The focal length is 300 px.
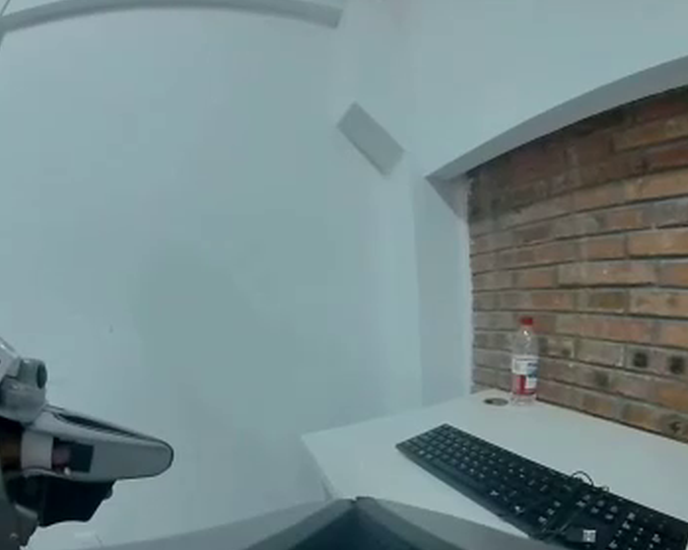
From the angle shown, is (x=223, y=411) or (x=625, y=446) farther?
(x=223, y=411)

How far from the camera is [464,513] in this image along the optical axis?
0.908 feet

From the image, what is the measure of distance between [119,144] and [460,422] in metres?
1.16

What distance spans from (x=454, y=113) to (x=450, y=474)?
2.858 feet

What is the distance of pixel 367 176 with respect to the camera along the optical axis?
40.08 inches

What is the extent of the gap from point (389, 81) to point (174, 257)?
838 millimetres

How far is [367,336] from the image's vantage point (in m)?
0.94

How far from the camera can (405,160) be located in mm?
926

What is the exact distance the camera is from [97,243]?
709 mm

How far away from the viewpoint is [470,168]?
862mm

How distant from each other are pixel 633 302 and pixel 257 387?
3.124 feet

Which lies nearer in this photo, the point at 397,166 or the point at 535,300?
the point at 535,300

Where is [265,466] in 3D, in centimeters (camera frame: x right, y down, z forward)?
(-25.0, 56.4, 76.5)

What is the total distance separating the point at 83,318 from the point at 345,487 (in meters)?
0.80

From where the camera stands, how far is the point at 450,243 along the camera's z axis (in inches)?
36.42

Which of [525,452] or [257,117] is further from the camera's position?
[257,117]

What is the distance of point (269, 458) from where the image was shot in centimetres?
77.3

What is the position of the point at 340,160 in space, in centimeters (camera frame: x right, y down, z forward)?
(-1.4, -37.3, 99.0)

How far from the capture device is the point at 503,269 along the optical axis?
81.0 cm

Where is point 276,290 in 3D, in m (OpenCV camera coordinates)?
(-0.192, 0.041, 0.859)

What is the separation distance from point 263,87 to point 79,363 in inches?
38.37
